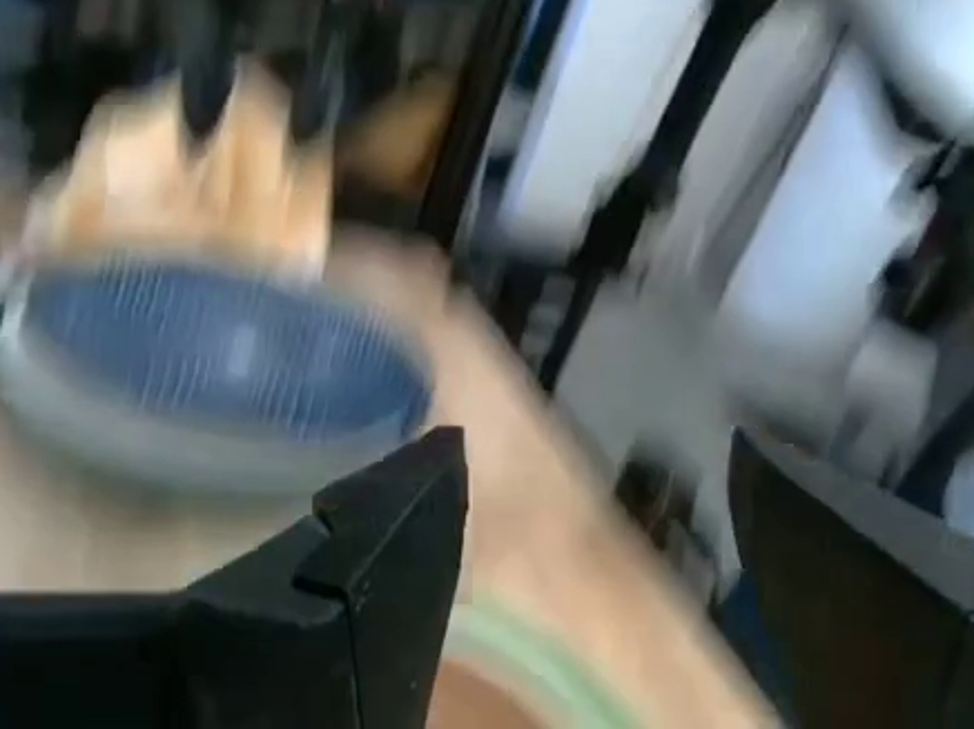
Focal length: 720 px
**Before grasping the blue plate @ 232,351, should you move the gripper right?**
no

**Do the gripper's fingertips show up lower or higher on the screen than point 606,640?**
higher

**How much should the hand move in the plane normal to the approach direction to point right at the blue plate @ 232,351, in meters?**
left: 0.187 m; down: 0.108 m

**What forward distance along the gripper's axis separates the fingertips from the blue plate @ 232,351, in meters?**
roughly 0.322 m

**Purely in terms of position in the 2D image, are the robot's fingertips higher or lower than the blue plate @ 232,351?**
lower

